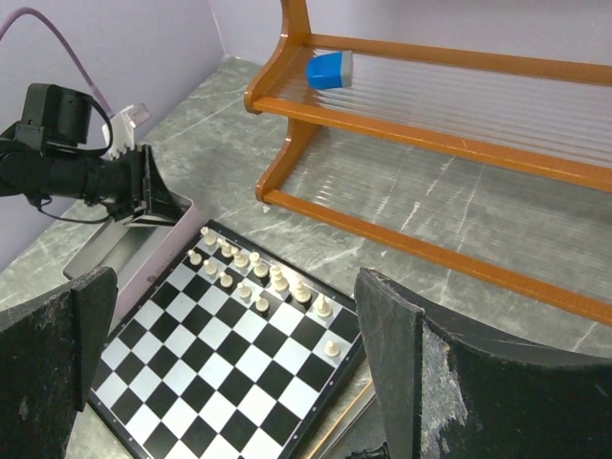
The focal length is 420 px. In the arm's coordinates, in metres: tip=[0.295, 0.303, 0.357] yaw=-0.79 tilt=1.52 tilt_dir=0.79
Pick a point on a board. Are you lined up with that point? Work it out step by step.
Board: pixel (221, 382)
Spot straight below the gripper: (336, 444)
Offset right in the picture ≈ -0.121 m
Offset up in the picture ≈ 0.067 m
Picture right, in the arm's axes = (cos(yaw), sin(yaw)) = (cos(-0.79), sin(-0.79)) = (0.704, -0.710)
Picture up, in the arm's axes = (-sin(yaw), cos(yaw)) = (0.710, 0.704)
Move = offset right * picture right + offset up * picture up = -0.121 * (0.704, -0.710) + 0.067 * (0.710, 0.704) = (-0.038, 0.133) m
Goal = tip + move = (0.295, 0.303) + (-0.038, 0.133) = (0.257, 0.436) m
Length of the move = sqrt((-0.038)^2 + 0.133^2) = 0.138 m
Lined up (within 0.02 m)? 0.138 >= 0.02, so no
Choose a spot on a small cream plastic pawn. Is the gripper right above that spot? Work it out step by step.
Small cream plastic pawn: pixel (193, 253)
Spot straight below the gripper: (336, 444)
Offset right in the picture ≈ -0.161 m
Offset up in the picture ≈ 0.235 m
Picture right, in the arm's axes = (cos(yaw), sin(yaw)) = (cos(-0.79), sin(-0.79)) = (0.704, -0.710)
Picture up, in the arm's axes = (-sin(yaw), cos(yaw)) = (0.710, 0.704)
Move = offset right * picture right + offset up * picture up = -0.161 * (0.704, -0.710) + 0.235 * (0.710, 0.704) = (0.054, 0.280) m
Goal = tip + move = (0.295, 0.303) + (0.054, 0.280) = (0.349, 0.583) m
Length of the move = sqrt(0.054^2 + 0.280^2) = 0.285 m
Lined up (within 0.02 m)? 0.285 >= 0.02, so no
